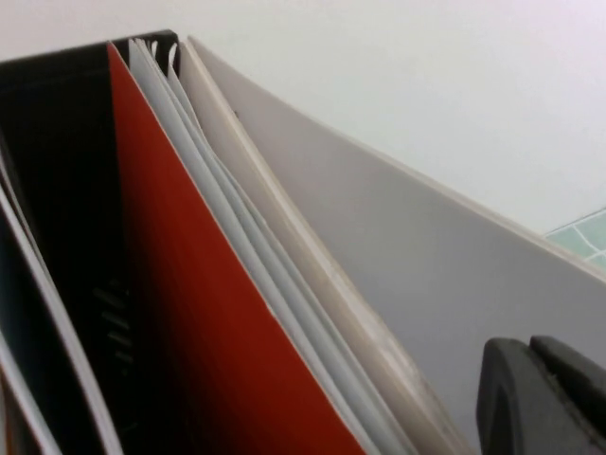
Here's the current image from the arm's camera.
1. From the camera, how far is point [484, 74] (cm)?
37.7 cm
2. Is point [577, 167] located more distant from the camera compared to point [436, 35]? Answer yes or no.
yes
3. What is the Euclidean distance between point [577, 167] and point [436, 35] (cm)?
24.0 cm
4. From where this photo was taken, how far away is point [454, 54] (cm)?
35.3 cm
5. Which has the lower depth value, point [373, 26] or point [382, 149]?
point [373, 26]
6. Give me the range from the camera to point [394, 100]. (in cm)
35.1 cm
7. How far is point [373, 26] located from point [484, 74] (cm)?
10.4 cm
